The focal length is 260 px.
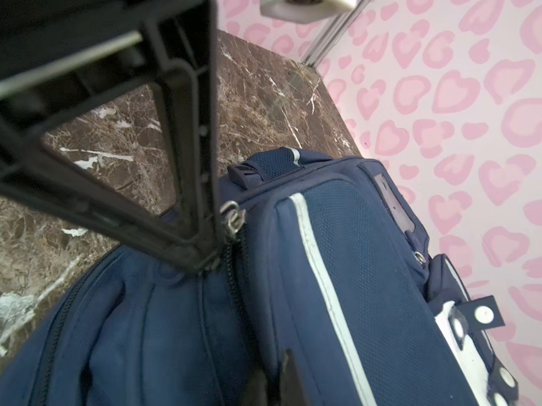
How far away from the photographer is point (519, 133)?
16.44 inches

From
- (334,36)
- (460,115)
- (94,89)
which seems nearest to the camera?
(94,89)

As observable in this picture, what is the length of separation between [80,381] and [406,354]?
0.16 m

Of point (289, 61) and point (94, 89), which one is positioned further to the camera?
point (289, 61)

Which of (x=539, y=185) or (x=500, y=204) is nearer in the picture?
(x=539, y=185)

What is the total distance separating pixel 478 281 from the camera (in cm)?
46.6

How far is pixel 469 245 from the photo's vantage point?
0.47 metres

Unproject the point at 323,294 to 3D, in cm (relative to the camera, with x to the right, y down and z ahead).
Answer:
(2.6, 4.3, 12.8)

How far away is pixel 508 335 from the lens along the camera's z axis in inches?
17.29

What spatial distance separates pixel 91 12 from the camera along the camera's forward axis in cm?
4.6

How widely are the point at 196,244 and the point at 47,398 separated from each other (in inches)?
3.72

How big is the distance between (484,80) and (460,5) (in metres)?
0.14

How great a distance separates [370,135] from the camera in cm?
59.7

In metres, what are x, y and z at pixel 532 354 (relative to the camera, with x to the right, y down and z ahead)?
(0.424, 0.230, 0.419)

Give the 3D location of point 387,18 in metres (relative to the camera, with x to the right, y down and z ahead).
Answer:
(0.252, -0.374, 0.556)

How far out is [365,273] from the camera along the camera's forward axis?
148 mm

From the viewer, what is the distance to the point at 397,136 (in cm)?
55.3

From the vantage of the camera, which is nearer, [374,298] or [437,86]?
[374,298]

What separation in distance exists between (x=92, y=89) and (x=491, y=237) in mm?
583

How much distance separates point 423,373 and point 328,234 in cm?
8.7

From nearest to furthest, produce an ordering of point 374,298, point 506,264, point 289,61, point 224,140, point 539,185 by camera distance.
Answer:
1. point 374,298
2. point 224,140
3. point 539,185
4. point 506,264
5. point 289,61

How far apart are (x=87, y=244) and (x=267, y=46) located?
59.6 cm

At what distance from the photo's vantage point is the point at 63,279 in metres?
0.18
